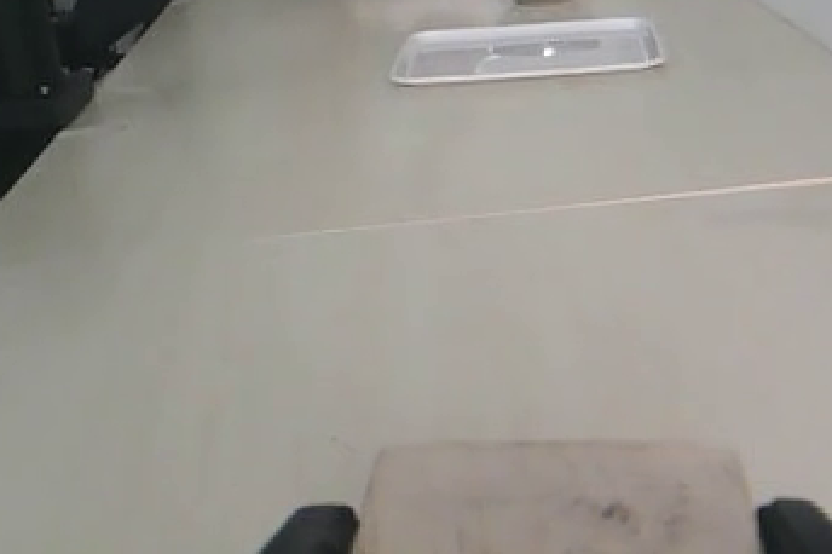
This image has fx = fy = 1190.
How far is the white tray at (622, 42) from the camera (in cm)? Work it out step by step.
Physical size ≈ 25.8 cm
Opposite edges: (399, 60), (659, 42)
Apparent size = √((659 − 399)² + (60 − 42)²) = 261 px
Distance = focal length × physical size ÷ apparent size = 1190 × 25.8 ÷ 261 = 117.6 cm
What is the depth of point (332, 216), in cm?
82.2
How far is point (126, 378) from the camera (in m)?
0.633
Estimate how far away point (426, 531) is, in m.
0.106
